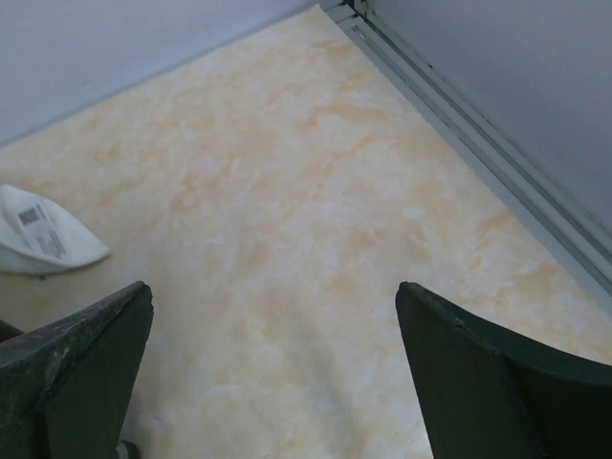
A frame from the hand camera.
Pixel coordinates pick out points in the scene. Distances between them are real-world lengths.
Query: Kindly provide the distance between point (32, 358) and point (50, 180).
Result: Roughly 15.2 in.
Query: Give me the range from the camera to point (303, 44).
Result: Roughly 17.9 in.
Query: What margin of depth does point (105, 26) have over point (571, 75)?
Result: Roughly 4.7 in.
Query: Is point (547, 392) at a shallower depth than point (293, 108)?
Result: Yes.
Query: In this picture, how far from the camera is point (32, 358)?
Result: Roughly 3.0 in.
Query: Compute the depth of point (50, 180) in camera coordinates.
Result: Roughly 15.7 in.
